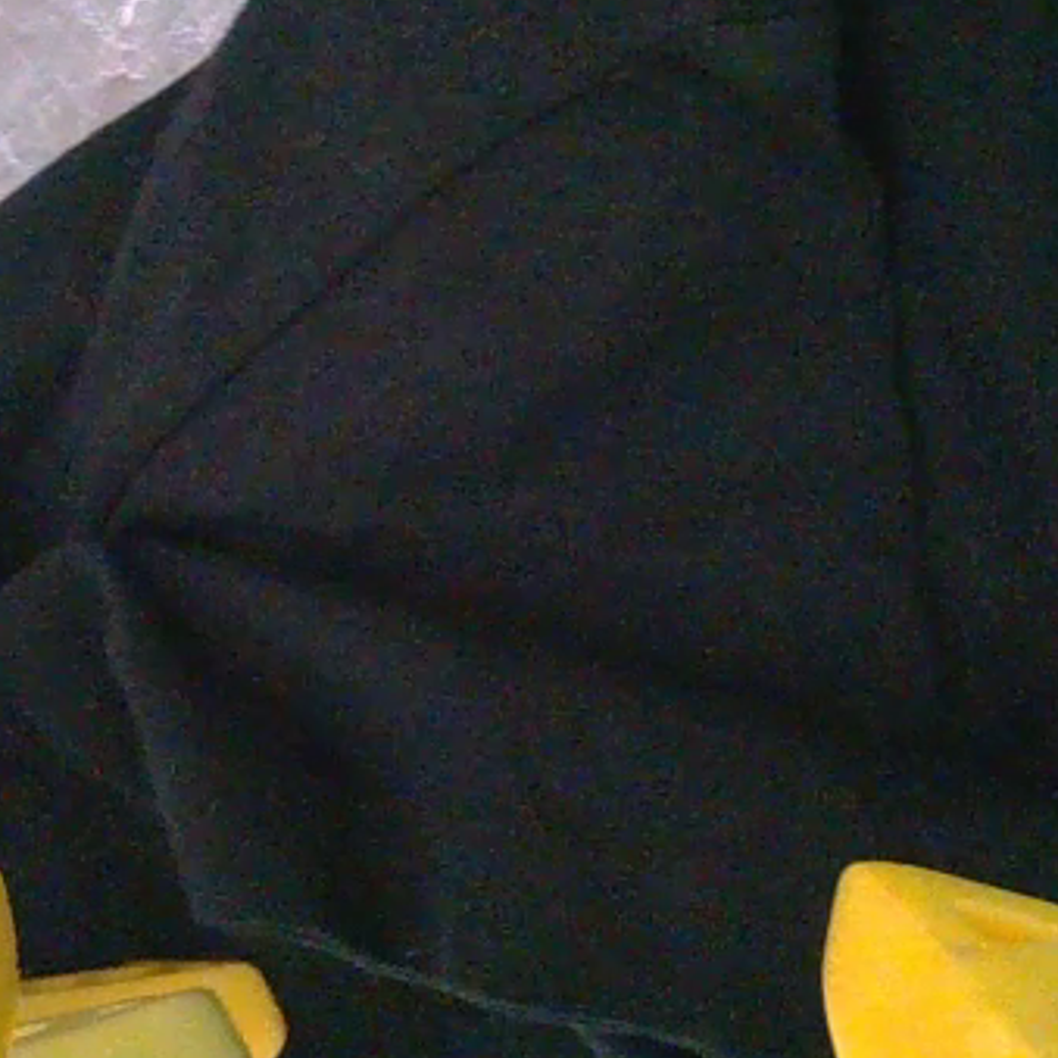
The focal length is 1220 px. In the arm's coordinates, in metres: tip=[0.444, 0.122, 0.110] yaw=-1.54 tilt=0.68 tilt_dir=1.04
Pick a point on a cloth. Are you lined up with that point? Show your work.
Cloth: pixel (591, 444)
Spot straight below the gripper: (737, 700)
Gap right in the picture ≈ -0.023 m
Gap up in the picture ≈ 0.030 m
Picture right, in the arm's axes = (cos(yaw), sin(yaw)) = (cos(-1.54), sin(-1.54)) = (0.031, -1.000)
Picture up, in the arm's axes = (-sin(yaw), cos(yaw)) = (1.000, 0.031)
Move = gap right × picture right + gap up × picture up = -0.023 × (0.031, -1.000) + 0.030 × (1.000, 0.031) = (0.029, 0.024) m
Goal = tip + move = (0.444, 0.122) + (0.029, 0.024) = (0.473, 0.146) m
Distance to move = √(0.029² + 0.024²) = 0.038 m
Lined up (within 0.02 m)? 0.038 ≥ 0.02, so no
